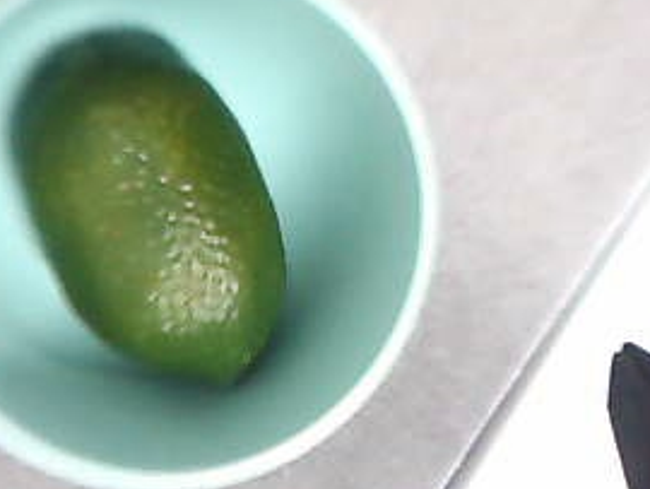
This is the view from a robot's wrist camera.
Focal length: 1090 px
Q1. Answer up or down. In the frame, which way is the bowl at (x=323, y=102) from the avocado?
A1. Up.

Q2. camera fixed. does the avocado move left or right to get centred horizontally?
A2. Right.

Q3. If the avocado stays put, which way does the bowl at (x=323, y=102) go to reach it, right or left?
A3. Left.

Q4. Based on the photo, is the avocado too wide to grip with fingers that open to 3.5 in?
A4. Nope.

